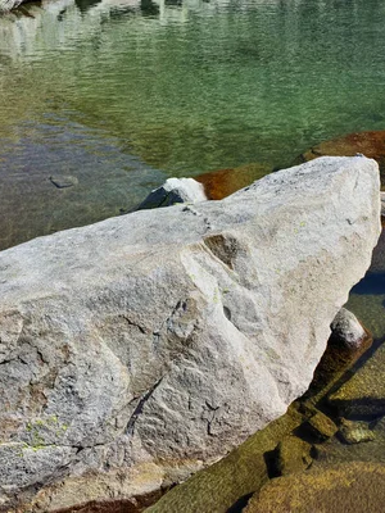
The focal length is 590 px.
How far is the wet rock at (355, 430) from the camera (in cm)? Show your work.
Edges: (338, 430), (376, 435)
Actual size ≈ 25.9 cm
Apparent size = √((376 − 338)² + (435 − 430)²) = 38 px
Distance = focal length × actual size ÷ apparent size = 590 × 25.9 ÷ 38 = 402.1 cm
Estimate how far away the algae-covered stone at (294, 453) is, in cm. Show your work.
Edges: (292, 435), (292, 474)
Actual size ≈ 25.1 cm
Apparent size = 474 − 435 = 39 px
Distance = focal length × actual size ÷ apparent size = 590 × 25.1 ÷ 39 = 379.7 cm
